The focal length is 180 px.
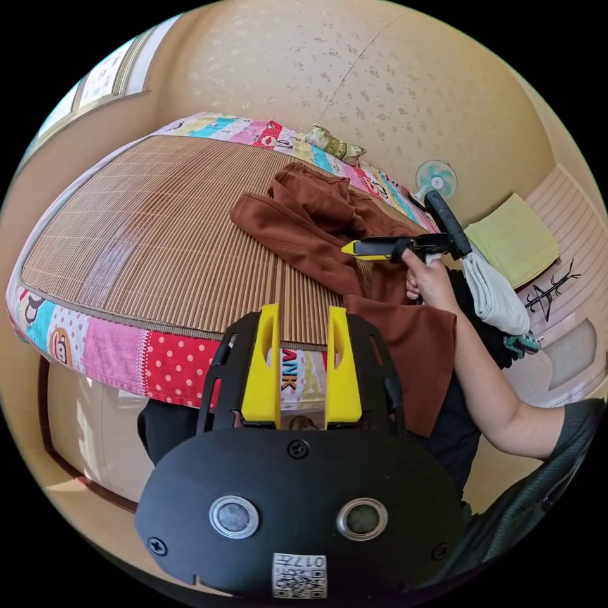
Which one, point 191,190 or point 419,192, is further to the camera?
point 419,192

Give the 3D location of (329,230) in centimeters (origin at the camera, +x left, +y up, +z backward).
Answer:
(-5.6, 20.2, -43.7)

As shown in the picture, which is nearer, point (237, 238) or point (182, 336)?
point (182, 336)

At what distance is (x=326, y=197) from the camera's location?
402 millimetres

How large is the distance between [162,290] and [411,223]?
1.226m

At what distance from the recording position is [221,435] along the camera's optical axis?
4.7 cm

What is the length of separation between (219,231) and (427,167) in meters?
1.767

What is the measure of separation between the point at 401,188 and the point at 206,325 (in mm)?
1969

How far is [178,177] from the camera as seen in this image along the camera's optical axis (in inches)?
13.77

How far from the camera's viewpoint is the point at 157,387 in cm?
17.9

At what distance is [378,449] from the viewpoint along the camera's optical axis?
0.145 ft

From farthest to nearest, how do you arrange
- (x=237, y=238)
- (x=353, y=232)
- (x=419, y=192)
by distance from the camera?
(x=419, y=192), (x=353, y=232), (x=237, y=238)

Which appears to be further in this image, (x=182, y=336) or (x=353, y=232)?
(x=353, y=232)

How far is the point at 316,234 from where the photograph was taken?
37.2cm

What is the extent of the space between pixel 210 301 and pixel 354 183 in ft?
3.339

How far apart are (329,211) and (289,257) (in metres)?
0.187

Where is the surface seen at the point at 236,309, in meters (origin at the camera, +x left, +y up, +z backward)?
(0.109, 0.000, -0.263)

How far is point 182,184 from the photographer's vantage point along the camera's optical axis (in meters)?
0.343

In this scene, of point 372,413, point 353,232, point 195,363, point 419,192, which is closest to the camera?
point 372,413

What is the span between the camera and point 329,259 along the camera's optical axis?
0.352m

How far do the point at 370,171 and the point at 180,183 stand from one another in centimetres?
144.7

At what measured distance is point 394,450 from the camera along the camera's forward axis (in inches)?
1.70

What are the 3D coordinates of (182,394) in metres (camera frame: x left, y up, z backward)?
(0.170, -0.116, -0.193)
